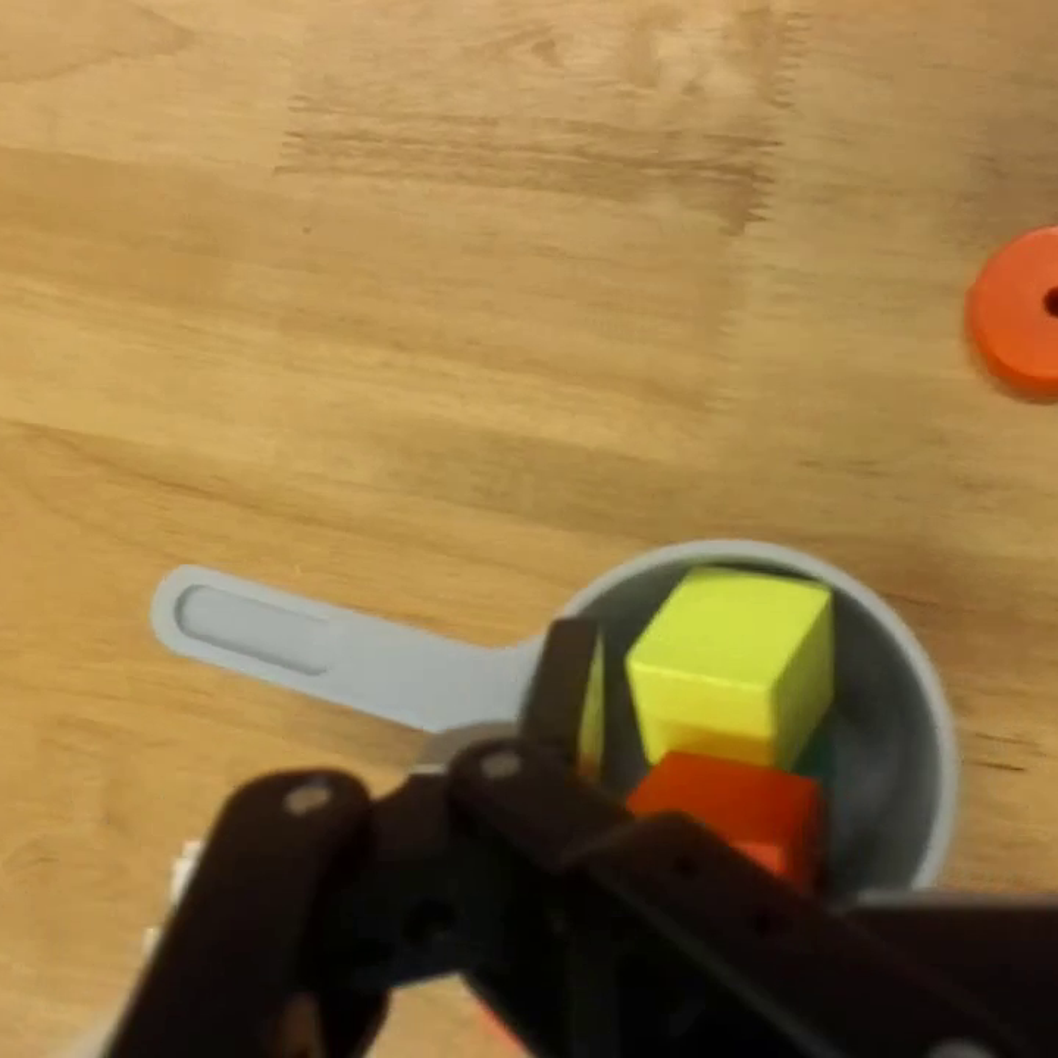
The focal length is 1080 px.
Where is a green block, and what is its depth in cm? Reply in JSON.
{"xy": [820, 757], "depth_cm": 23.1}
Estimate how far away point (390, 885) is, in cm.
11.0
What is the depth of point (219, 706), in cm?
28.7
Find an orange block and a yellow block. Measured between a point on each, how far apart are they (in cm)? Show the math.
Orange block: at (729, 791), depth ≈ 21.0 cm
Yellow block: at (723, 647), depth ≈ 20.1 cm
Difference in the image plane ≈ 2.9 cm
Depth difference = 21.0 - 20.1 = 0.9 cm
Total distance = sqrt(difference in the image plane^2 + depth difference^2) = sqrt(2.9^2 + 0.9^2) = 3.0 cm
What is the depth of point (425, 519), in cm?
27.9
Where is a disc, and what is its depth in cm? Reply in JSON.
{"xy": [1054, 312], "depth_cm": 24.7}
